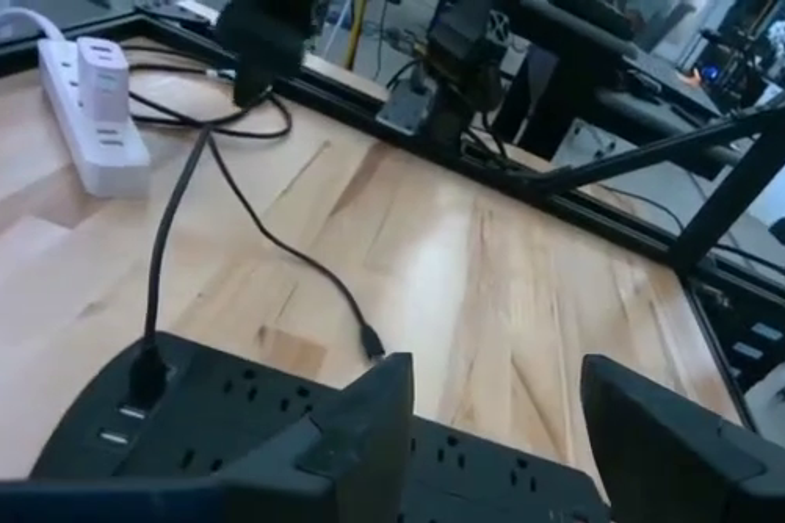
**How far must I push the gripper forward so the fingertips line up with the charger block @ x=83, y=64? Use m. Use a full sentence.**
The axial distance from the jaws to the charger block @ x=83, y=64 is 0.290 metres.

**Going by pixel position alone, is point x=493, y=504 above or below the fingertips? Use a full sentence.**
Point x=493, y=504 appears below the fingertips in the photo.

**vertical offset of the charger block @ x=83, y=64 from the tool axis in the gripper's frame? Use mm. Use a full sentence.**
The TCP, moving up or down in the gripper's frame to center on the charger block @ x=83, y=64, needs to go 82 millimetres up.

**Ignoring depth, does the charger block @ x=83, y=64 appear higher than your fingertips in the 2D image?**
Yes.

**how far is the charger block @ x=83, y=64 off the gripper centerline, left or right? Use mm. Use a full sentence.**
The lateral offset of the charger block @ x=83, y=64 from the gripper fingertips is 273 millimetres to the left.

